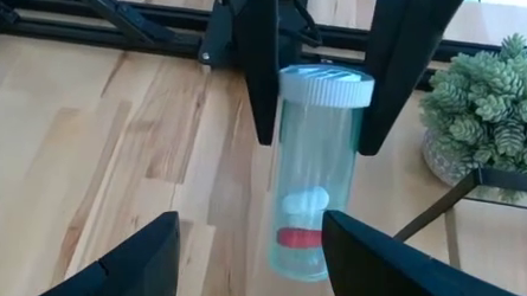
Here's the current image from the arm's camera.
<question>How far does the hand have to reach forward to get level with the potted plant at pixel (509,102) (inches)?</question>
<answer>~8.3 inches</answer>
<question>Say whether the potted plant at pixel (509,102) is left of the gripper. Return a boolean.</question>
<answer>false</answer>
